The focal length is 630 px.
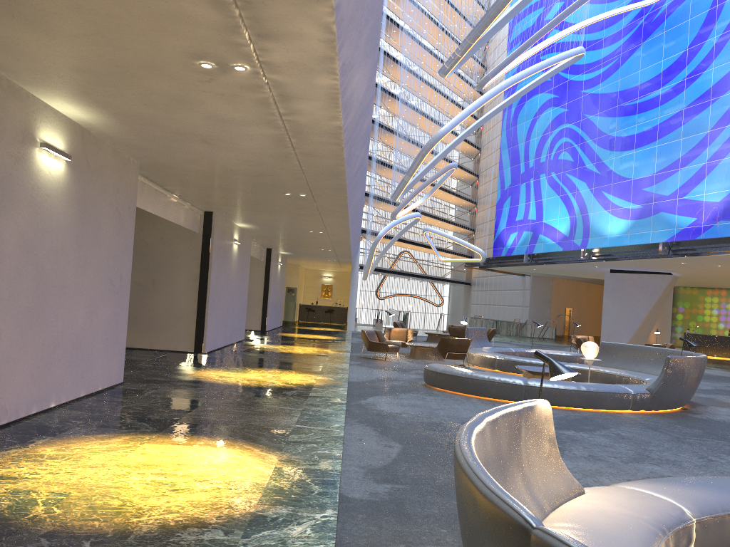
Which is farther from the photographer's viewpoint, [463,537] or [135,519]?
[135,519]

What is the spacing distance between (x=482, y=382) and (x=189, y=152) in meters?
6.01

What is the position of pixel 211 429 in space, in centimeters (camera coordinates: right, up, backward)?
(-171, -149, -704)

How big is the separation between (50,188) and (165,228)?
8.25 m

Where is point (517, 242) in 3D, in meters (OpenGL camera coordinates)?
(9.29, 3.21, -38.58)

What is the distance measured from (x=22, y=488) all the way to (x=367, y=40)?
4.65m

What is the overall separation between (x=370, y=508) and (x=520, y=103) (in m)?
38.5

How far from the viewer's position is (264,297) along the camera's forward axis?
26.0 metres

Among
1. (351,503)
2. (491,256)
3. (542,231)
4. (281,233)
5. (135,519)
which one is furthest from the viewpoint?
(491,256)

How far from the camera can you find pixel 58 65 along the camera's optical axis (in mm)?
5660

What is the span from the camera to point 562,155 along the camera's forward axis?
34794 millimetres

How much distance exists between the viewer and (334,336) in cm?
2595

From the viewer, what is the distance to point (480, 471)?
2.15 metres

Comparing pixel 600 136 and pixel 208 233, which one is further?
pixel 600 136

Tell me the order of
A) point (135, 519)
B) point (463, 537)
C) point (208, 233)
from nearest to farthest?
point (463, 537) → point (135, 519) → point (208, 233)

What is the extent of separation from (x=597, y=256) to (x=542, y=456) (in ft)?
90.8

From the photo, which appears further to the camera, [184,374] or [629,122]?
[629,122]

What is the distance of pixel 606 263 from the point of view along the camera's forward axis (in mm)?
31204

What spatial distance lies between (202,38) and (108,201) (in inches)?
181

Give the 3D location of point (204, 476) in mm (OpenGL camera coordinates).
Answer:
(-1335, -1505, -5248)

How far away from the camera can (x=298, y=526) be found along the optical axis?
4248 mm

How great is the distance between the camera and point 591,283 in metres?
50.9

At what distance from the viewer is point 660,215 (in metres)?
27.6
